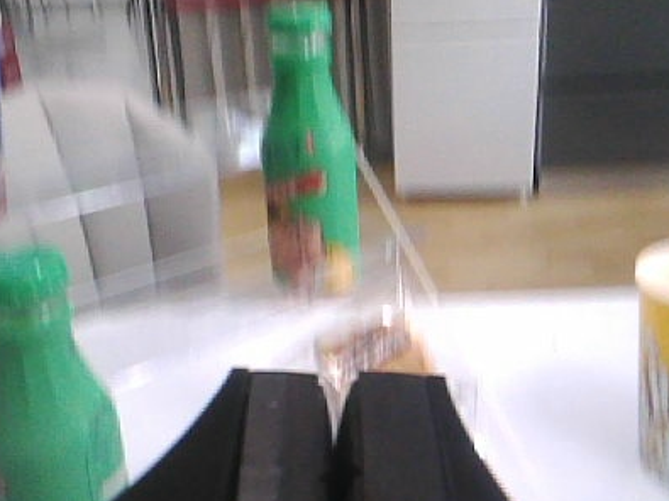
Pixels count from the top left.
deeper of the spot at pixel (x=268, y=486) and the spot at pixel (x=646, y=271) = the spot at pixel (x=646, y=271)
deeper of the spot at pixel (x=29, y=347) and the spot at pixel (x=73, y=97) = the spot at pixel (x=73, y=97)
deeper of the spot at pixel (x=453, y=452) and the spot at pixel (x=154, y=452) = the spot at pixel (x=154, y=452)
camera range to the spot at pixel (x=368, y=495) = 8.4 cm
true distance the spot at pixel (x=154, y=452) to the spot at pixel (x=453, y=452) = 70.0 cm
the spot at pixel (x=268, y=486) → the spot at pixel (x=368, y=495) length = 1.1 cm
